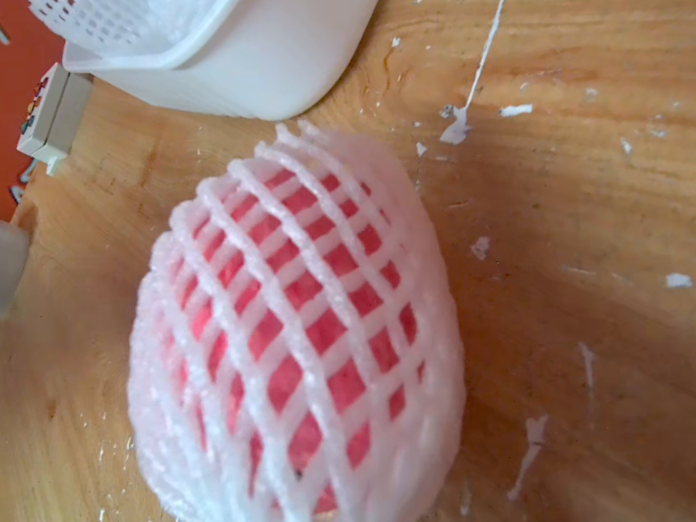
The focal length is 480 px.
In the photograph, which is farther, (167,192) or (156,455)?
(167,192)

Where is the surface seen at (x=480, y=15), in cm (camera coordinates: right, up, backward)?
(4.8, 8.3, -17.8)

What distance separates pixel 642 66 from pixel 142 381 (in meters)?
0.15

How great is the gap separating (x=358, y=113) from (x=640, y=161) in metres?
0.11

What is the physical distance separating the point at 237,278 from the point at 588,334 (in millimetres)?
87

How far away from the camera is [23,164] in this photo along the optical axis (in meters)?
0.60

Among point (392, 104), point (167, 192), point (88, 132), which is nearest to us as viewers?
point (392, 104)

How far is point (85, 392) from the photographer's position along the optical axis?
292 millimetres

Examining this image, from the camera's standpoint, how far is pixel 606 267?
12.3cm

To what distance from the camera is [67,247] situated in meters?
0.40

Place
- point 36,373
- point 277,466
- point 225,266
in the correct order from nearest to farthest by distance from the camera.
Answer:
point 277,466, point 225,266, point 36,373

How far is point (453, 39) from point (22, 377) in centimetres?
39.3

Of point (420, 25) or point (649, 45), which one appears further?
point (420, 25)

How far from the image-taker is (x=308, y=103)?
0.22 m

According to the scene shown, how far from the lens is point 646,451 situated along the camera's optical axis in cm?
10.5

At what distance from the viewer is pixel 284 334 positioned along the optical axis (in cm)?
8.5

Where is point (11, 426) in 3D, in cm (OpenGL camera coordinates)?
(-25.8, -11.9, -35.6)

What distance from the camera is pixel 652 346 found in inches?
4.37

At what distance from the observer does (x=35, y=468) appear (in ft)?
1.00

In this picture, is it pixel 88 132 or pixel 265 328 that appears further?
pixel 88 132

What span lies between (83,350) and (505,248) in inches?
11.34

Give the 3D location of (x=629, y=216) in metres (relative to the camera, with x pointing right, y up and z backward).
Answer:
(0.071, 0.010, -0.123)

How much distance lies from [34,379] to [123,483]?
179 mm
